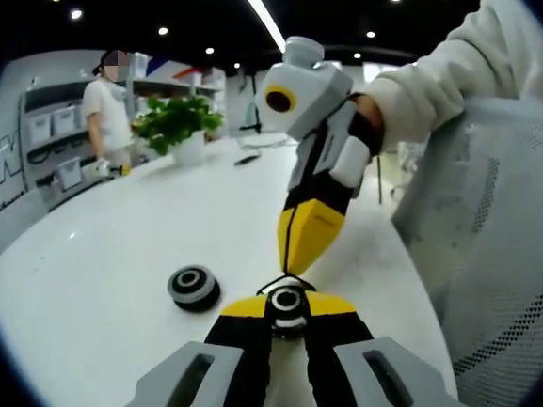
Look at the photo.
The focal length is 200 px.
1. How far is the wheel at x=288, y=304 from where the picture was taken (mm)?
Approx. 121 mm.
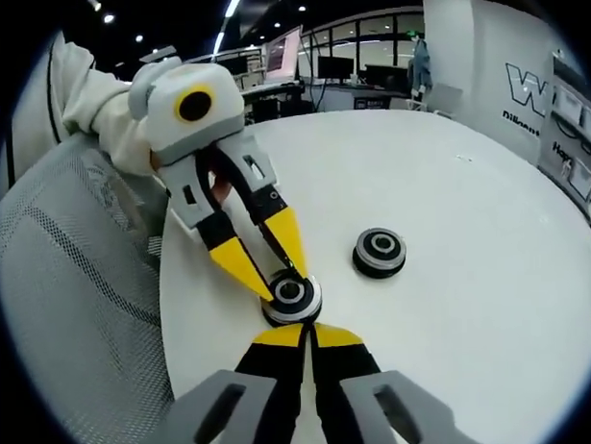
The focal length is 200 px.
2. How far is the spot at pixel x=270, y=139 from where the picture was taken (mm)?
Approx. 424 mm.
